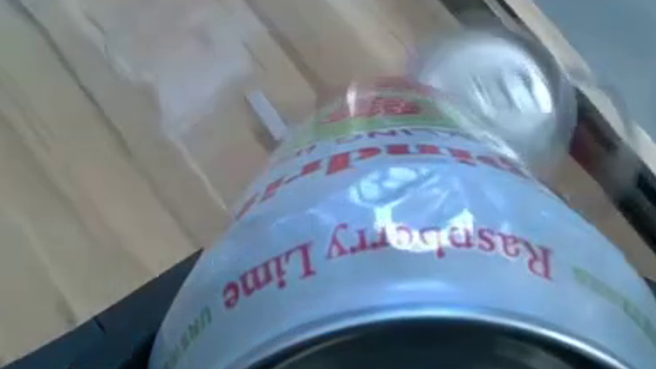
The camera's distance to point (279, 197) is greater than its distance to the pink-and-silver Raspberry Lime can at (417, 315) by 25 millimeters.
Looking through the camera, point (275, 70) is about 328 millimeters away.
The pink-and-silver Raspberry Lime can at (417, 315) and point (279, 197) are 31 millimeters apart.
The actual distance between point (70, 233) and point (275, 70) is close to 148 millimeters.
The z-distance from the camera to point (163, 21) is 333 millimeters.
